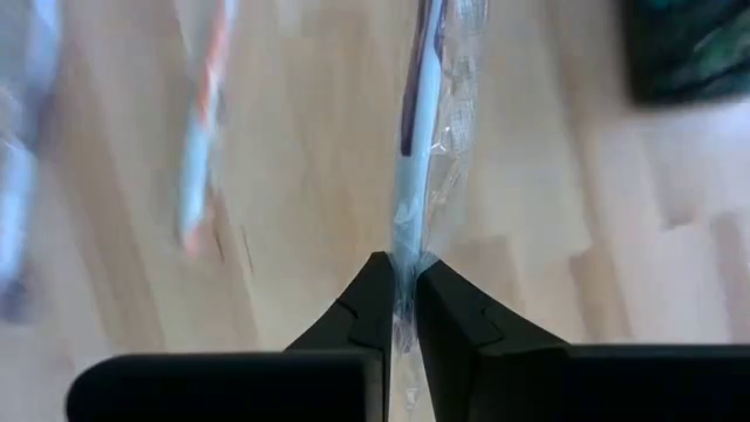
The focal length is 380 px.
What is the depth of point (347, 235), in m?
0.19
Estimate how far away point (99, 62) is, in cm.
18.0
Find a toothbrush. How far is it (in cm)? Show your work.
Location: (204, 115)
Opposite edges: (188, 124), (216, 128)
Apparent span = √((216 − 188)² + (128 − 124)²) = 28 px
Physical span ≈ 1.4 cm
Distance = focal length × physical span ÷ apparent span = 380 × 1.4 ÷ 28 = 19.0 cm
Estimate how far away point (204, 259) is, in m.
0.18
